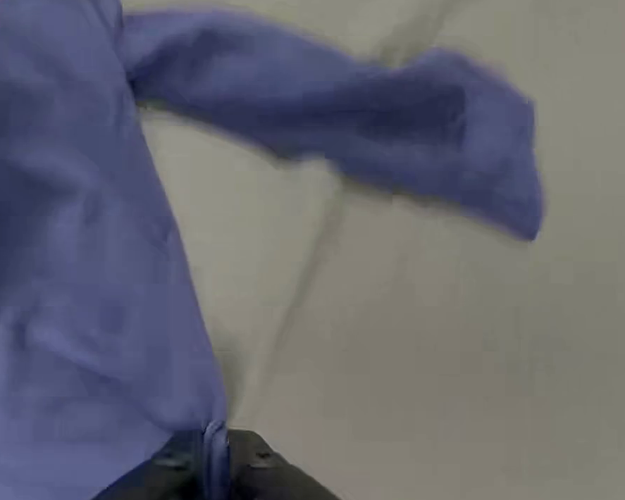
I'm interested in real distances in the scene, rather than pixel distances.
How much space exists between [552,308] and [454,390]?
8.0 cm

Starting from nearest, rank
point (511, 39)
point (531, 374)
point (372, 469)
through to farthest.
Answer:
1. point (372, 469)
2. point (531, 374)
3. point (511, 39)

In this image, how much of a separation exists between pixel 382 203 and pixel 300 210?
0.040m

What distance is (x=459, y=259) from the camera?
0.610 ft

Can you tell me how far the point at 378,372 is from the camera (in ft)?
0.531

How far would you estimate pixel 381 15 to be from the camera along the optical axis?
212mm

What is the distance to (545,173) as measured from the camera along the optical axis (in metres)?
0.221

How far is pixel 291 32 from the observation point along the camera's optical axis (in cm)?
18.5

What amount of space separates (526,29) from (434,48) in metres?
0.126

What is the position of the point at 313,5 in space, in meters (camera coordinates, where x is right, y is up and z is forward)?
(0.007, 0.135, 0.199)

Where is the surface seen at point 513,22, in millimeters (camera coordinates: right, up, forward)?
(163, 169, 257)

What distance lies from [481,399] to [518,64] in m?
0.216

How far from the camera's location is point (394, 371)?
0.164 m

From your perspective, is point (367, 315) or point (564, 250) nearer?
point (367, 315)

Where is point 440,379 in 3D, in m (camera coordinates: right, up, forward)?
(0.059, -0.056, 0.170)

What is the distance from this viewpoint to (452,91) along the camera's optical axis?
0.201 meters

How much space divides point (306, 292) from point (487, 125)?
141 millimetres

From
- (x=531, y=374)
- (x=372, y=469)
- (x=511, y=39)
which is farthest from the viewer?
(x=511, y=39)

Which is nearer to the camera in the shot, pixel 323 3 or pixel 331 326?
pixel 331 326

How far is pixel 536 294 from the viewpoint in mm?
198

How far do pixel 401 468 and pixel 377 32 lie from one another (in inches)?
8.64

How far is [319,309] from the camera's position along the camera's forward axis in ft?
0.524
